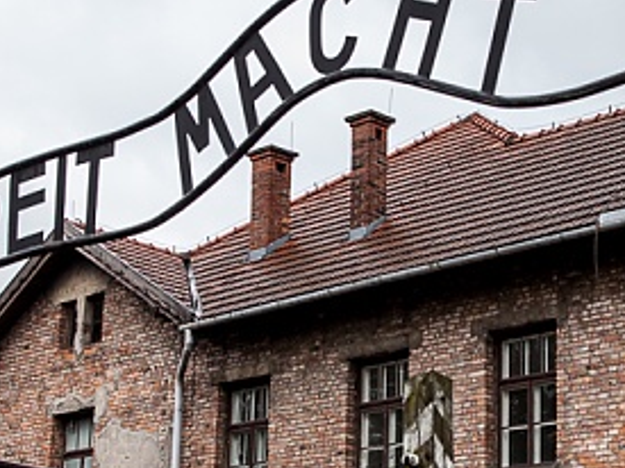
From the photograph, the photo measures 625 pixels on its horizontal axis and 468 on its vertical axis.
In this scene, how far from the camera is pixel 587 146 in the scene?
67.0 feet

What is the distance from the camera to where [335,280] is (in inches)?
810

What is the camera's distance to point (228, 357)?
2177 centimetres

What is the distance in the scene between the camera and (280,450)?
2068 centimetres

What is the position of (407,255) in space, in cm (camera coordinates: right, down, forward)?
(112, 25, 2006)

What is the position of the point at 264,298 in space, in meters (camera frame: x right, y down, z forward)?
(-0.58, 0.80, 21.28)

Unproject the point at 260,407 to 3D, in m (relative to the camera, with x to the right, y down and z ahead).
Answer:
(-0.64, 2.15, 21.39)

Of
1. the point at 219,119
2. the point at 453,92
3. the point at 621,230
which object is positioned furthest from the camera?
the point at 621,230

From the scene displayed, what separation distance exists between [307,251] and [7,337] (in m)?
5.33

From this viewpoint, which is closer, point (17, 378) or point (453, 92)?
point (453, 92)

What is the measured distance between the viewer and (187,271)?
2391 centimetres

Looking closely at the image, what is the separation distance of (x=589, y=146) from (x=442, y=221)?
1.98 meters

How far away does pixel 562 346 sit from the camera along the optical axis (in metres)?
18.0

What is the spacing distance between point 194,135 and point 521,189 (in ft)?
44.5

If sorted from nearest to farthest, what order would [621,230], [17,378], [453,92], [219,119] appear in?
[453,92], [219,119], [621,230], [17,378]

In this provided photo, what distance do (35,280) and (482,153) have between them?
667cm

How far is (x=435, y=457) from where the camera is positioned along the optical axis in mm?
7536

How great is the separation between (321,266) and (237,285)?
152 cm

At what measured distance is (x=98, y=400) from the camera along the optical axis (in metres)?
23.1

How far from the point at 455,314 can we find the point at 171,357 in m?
4.72

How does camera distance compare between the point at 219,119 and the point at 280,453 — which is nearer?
the point at 219,119

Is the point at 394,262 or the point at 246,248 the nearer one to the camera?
the point at 394,262

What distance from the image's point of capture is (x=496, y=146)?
22.5 metres
